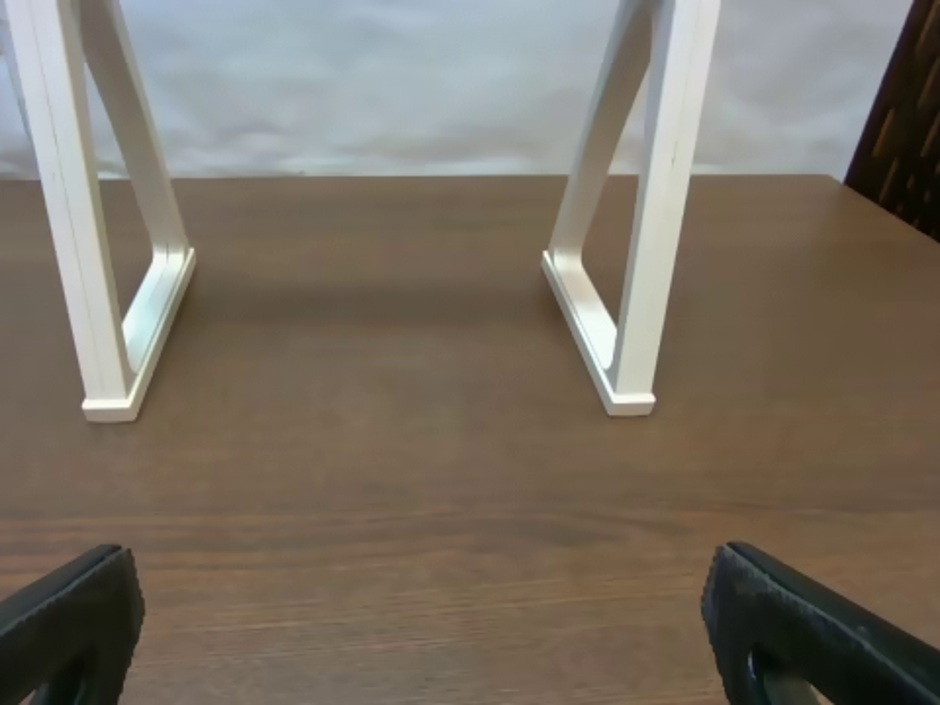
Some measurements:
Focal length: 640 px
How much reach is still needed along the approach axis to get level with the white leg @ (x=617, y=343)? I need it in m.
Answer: Approximately 0.247 m
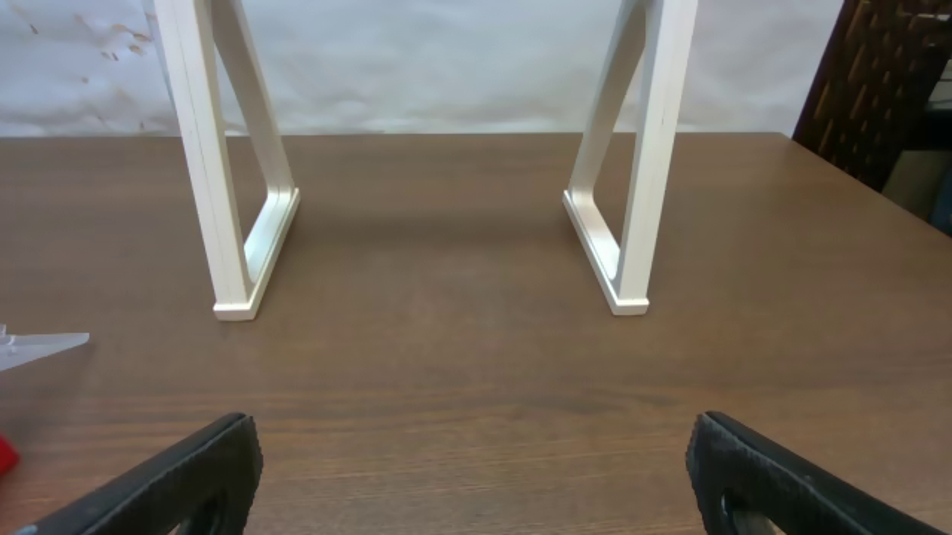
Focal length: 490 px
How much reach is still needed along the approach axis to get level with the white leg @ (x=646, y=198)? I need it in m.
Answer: Approximately 0.245 m
